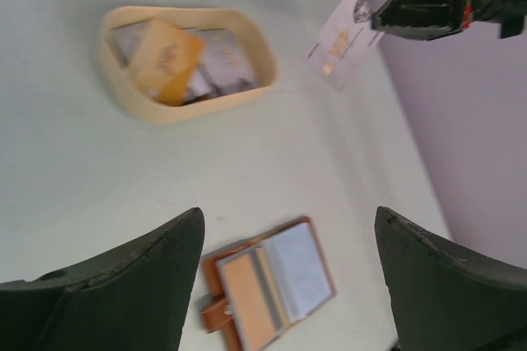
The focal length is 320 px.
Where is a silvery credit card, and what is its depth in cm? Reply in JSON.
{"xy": [348, 36], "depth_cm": 30.1}
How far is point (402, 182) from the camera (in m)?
0.609
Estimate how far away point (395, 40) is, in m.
0.743
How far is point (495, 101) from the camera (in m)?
0.635
